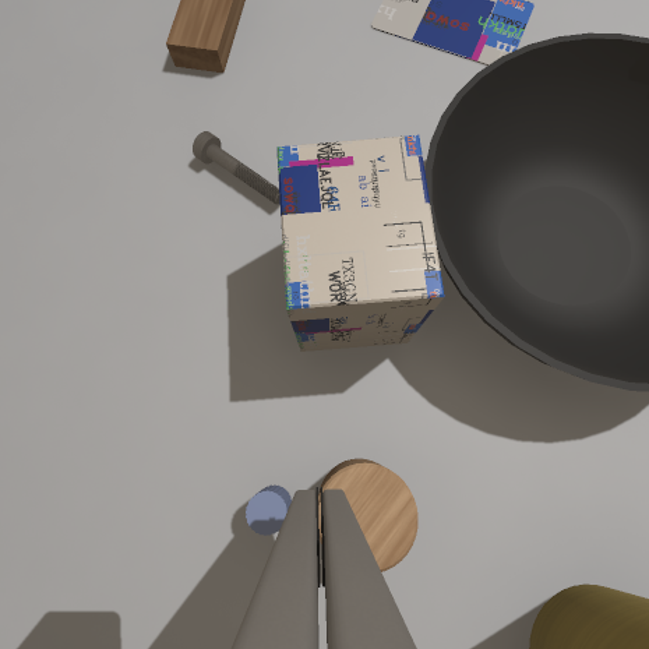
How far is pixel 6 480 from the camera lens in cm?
19.5

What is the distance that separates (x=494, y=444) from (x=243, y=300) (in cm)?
13.9

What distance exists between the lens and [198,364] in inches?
8.17

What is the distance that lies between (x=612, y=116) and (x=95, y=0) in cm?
30.9

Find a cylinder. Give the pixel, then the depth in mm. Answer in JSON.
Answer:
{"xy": [377, 507], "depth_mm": 153}

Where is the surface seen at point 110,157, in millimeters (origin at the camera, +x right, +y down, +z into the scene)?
(-121, -94, 240)

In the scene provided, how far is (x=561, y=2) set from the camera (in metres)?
0.26

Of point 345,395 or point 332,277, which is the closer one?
point 332,277

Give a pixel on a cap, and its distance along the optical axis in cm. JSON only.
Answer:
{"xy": [268, 510], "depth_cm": 16.9}

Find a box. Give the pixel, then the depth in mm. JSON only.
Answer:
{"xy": [357, 242], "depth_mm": 145}

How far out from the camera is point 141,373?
0.21 meters

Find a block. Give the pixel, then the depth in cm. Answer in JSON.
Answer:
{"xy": [207, 20], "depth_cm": 24.4}

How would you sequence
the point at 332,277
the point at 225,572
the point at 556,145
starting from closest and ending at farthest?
the point at 332,277 < the point at 225,572 < the point at 556,145

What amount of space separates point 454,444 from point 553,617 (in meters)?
0.07

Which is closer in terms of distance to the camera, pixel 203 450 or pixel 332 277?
pixel 332 277

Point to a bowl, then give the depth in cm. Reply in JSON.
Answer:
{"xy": [584, 207], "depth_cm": 22.2}

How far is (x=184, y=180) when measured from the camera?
0.23 m

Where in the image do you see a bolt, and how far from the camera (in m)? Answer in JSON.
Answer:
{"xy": [214, 154], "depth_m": 0.226}

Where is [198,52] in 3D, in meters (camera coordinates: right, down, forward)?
(-0.071, -0.154, 0.242)

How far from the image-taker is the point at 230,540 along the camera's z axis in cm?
18.7

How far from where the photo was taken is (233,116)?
245 millimetres

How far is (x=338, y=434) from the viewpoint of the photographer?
198 millimetres

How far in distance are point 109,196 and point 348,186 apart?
0.501 feet
